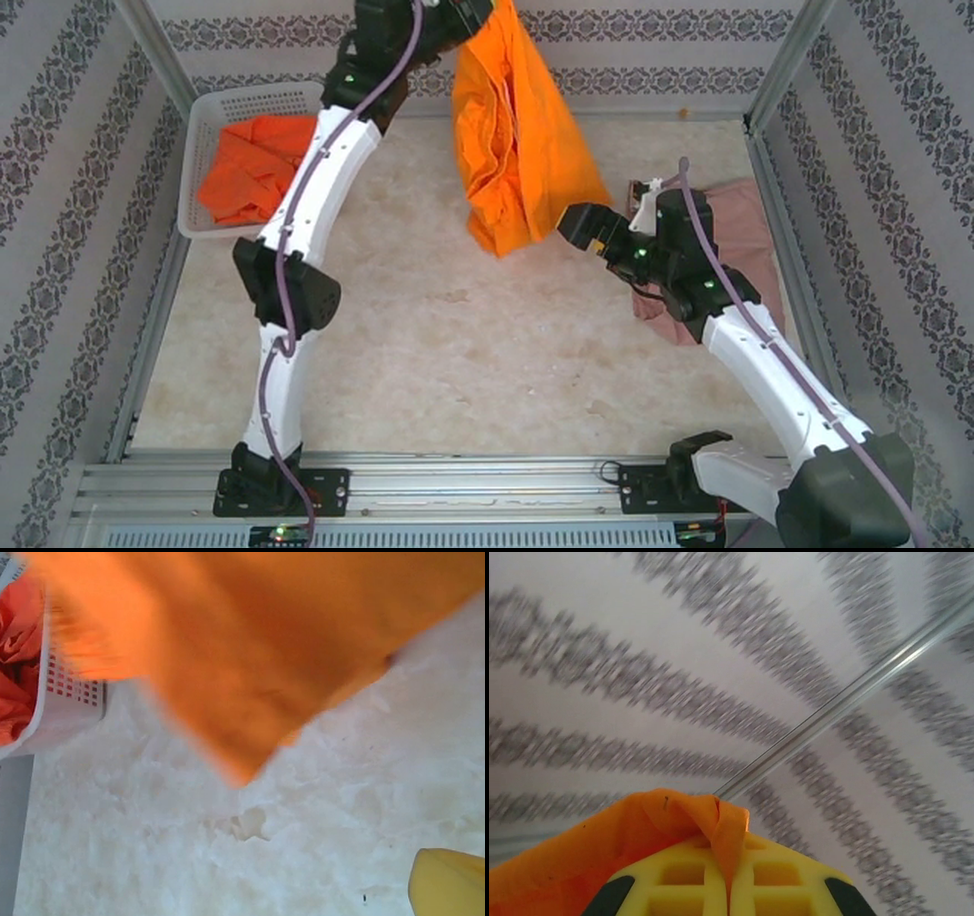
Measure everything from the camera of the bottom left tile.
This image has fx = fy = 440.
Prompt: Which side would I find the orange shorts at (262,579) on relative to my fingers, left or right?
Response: right

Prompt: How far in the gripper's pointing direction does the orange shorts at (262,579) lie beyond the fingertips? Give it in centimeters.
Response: 9.9

